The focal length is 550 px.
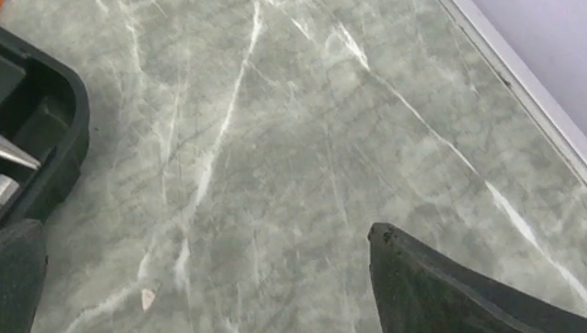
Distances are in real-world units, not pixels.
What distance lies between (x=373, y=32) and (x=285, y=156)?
0.09 meters

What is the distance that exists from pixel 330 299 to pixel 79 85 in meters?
0.14

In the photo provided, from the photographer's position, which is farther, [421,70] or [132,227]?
[421,70]

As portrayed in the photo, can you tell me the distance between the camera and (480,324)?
88 mm

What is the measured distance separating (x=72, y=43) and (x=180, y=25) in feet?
0.18

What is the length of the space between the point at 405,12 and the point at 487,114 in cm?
7.2

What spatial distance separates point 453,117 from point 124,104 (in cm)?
15.8

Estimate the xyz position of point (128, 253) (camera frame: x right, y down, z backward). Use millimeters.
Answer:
(-69, 36, -221)

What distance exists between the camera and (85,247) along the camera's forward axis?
220mm

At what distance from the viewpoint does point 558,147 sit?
0.27 m

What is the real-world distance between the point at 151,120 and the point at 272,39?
78 mm

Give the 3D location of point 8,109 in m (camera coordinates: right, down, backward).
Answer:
(-0.123, -0.025, -0.223)

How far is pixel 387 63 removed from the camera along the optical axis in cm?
28.4

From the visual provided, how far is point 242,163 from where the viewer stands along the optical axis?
24.8 centimetres

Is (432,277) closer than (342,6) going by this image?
Yes

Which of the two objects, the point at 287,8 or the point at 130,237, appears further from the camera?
the point at 287,8

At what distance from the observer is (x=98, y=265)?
0.712 feet

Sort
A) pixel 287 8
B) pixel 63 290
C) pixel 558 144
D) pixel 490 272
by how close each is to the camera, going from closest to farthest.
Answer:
1. pixel 63 290
2. pixel 490 272
3. pixel 558 144
4. pixel 287 8

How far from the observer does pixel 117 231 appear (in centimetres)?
22.5

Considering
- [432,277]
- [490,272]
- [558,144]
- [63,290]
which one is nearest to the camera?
[432,277]

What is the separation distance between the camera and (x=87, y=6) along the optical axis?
284mm

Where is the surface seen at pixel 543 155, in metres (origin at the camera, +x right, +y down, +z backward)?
(0.114, -0.005, -0.268)

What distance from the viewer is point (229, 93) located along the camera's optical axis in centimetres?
26.6
